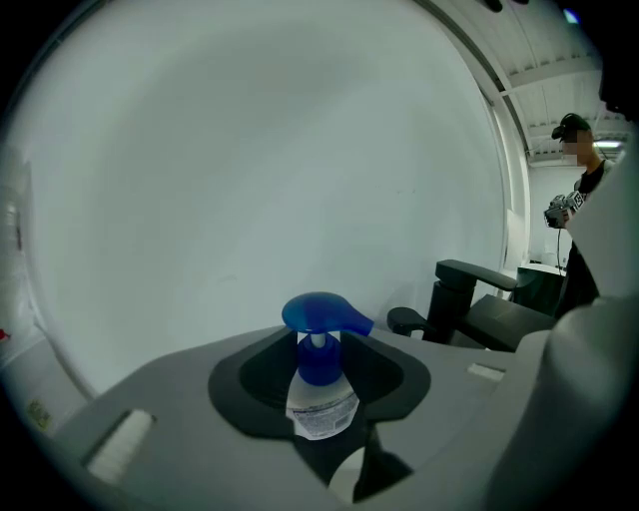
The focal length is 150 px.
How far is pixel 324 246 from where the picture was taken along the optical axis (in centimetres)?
15.4

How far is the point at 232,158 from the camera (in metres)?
0.112

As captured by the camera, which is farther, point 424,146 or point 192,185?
point 424,146

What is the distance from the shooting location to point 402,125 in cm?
16.3

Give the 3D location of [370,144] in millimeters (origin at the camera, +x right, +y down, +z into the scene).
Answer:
(61, -132, 152)

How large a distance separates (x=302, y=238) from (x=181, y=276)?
0.410 ft

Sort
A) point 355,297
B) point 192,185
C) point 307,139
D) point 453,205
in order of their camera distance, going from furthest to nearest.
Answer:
point 453,205 → point 355,297 → point 307,139 → point 192,185

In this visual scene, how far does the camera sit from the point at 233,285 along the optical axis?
13.1 centimetres

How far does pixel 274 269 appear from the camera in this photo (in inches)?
5.57

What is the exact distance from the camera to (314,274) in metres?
0.155

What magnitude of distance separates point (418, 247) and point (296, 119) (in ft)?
0.745

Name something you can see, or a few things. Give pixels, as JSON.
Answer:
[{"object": "office chair", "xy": [463, 288]}]

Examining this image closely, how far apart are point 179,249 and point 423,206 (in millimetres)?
304

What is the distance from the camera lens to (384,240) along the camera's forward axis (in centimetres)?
17.8

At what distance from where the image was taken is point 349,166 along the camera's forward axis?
0.149 metres

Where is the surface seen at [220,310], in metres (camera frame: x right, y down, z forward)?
(-0.100, 0.057, 0.130)

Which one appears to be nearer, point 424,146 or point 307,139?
point 307,139

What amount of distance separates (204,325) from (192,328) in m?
0.016
